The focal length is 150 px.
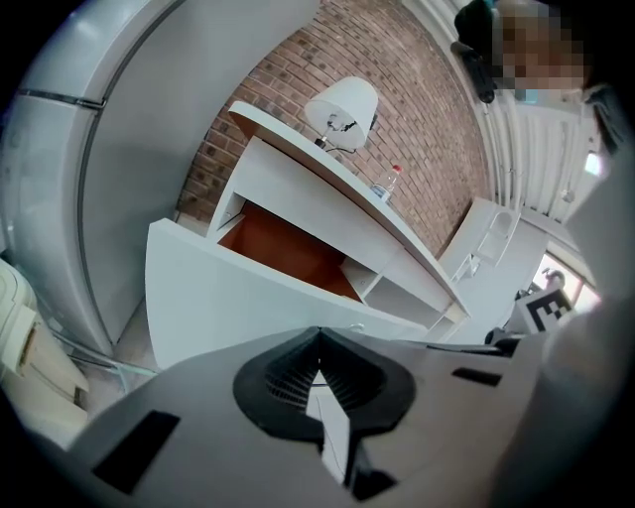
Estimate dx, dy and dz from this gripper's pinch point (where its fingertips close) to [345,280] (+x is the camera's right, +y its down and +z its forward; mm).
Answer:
(59, 17, 255)

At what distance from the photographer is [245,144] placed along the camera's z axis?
0.55 meters

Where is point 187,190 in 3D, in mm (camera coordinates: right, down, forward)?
(-622, -294, 544)

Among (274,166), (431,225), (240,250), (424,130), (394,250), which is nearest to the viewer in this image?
(274,166)

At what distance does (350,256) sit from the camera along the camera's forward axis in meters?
0.27

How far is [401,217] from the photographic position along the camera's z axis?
1.04 m

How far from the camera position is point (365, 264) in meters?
0.29

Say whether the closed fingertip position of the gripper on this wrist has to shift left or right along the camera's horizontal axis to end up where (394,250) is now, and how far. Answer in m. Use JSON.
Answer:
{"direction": "right", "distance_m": 0.147}

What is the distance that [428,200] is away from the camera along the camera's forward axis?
1.06m

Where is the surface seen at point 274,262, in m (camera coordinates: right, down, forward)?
(-0.109, 0.025, 0.359)

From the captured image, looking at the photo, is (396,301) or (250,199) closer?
(250,199)

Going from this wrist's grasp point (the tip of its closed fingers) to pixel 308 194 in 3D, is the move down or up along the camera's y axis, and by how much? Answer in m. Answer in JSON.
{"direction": "up", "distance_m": 0.136}

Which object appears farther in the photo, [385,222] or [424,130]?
[424,130]

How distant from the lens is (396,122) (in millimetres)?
689

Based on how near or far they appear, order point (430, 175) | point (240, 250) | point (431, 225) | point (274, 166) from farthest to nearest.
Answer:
point (431, 225) → point (430, 175) → point (240, 250) → point (274, 166)

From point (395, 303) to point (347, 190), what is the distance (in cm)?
78.0

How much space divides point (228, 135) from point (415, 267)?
86.7cm

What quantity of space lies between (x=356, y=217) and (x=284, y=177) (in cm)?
12.8

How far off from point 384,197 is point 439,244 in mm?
1475

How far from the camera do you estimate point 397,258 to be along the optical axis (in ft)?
0.99

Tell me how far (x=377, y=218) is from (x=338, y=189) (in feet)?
0.26

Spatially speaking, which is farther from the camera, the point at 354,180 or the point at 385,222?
the point at 385,222

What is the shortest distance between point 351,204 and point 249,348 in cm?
22.1

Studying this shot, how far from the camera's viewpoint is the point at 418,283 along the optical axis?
1.236 ft

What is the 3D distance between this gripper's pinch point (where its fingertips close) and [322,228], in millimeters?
154

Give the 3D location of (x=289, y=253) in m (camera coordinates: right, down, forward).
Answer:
(-0.072, 0.003, 0.361)

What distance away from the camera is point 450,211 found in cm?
124.5
